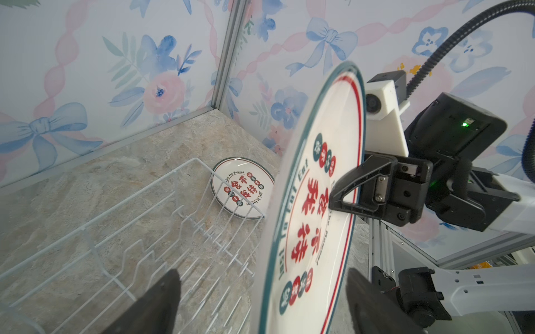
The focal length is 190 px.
Toward the red-lettered plate at [303, 249]: does the dish rack at [168, 228] go closer to the camera or farther from the camera?
Answer: Closer
So in this shot, is the red-lettered plate at [303, 249] right or left of the dish rack at [168, 228]?
Answer: Right
